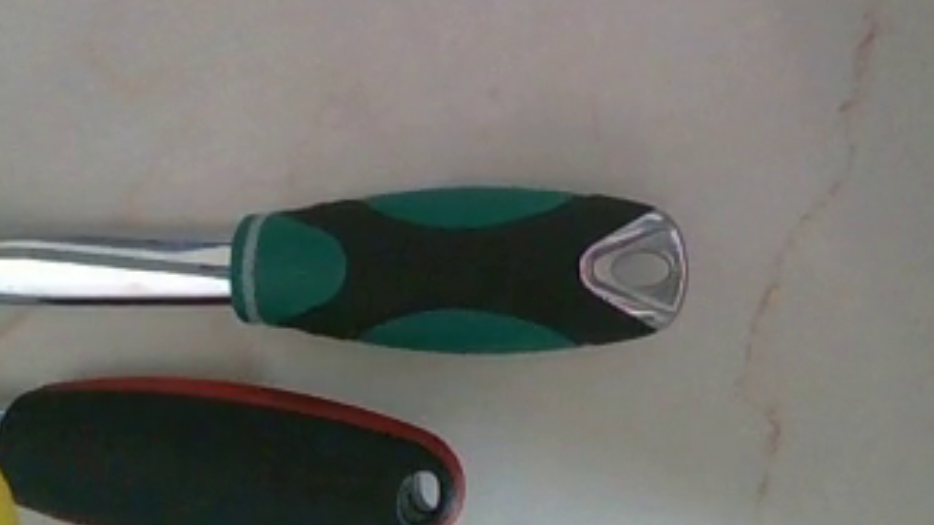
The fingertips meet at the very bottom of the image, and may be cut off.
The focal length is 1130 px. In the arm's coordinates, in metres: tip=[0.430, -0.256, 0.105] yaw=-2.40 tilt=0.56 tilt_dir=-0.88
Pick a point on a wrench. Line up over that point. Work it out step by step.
Wrench: pixel (72, 263)
Spot straight below the gripper: (558, 379)
Gap right in the image ≈ -0.073 m
Gap up in the image ≈ 0.018 m
Image right, in the arm's axes = (cos(yaw), sin(yaw)) = (cos(-2.40), sin(-2.40)) = (-0.737, -0.675)
Image up, in the arm's axes = (-sin(yaw), cos(yaw)) = (0.675, -0.737)
Move = gap right · image right + gap up · image up = -0.073 · (-0.737, -0.675) + 0.018 · (0.675, -0.737) = (0.066, 0.036) m
Goal = tip + move = (0.430, -0.256) + (0.066, 0.036) = (0.496, -0.220) m
Distance to move = √(0.066² + 0.036²) = 0.075 m
Lined up already (within 0.02 m)? 0.075 ≥ 0.02, so no
